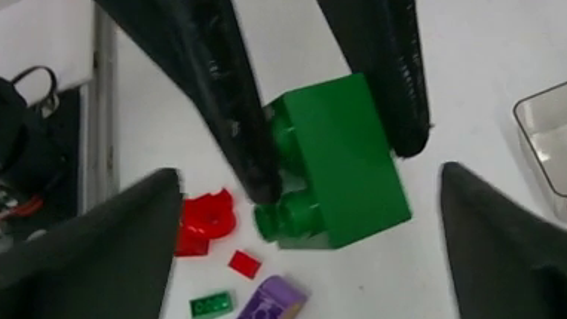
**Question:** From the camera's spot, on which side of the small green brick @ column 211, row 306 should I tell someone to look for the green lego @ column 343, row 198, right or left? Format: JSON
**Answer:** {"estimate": "right"}

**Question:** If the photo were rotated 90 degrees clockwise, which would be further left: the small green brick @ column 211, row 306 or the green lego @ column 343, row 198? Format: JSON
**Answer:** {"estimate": "the small green brick"}

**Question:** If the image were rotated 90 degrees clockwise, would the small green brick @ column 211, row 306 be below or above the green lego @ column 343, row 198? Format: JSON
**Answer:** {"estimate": "above"}

